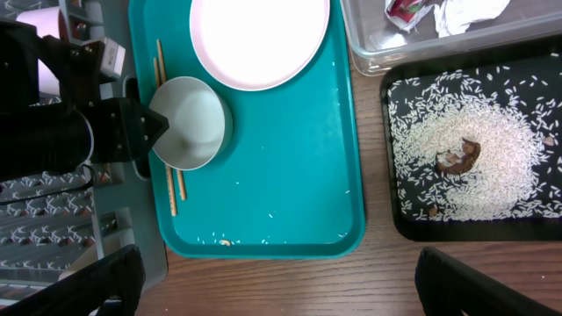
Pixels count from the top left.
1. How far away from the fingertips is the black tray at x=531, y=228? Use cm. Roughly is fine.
The gap is 33 centimeters.
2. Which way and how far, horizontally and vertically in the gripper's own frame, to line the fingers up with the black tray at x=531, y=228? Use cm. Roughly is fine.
Go 26 centimeters right and 12 centimeters down.
